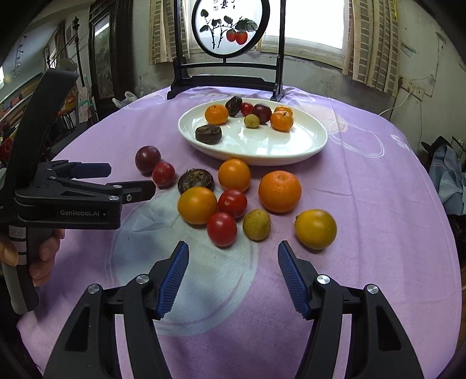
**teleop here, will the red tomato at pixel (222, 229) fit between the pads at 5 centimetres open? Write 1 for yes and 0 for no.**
1

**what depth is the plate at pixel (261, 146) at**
~27.0 centimetres

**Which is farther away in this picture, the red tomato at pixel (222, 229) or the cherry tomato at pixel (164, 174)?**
the cherry tomato

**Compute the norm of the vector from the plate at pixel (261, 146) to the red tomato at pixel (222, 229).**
~16.8 centimetres

